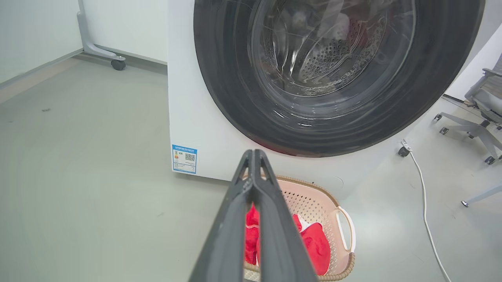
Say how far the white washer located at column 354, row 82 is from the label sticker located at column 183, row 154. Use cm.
47.5 centimeters
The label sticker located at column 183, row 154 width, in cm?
7.1 centimeters
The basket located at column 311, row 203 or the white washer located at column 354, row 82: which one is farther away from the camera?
the basket
